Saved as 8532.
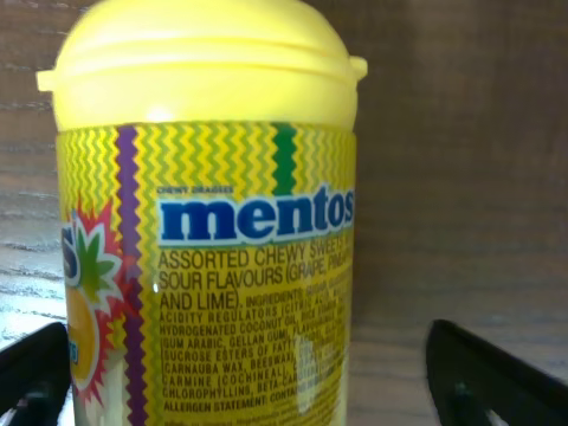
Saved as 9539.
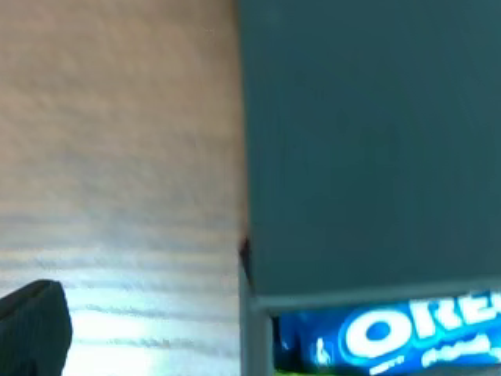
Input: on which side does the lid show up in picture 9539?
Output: right
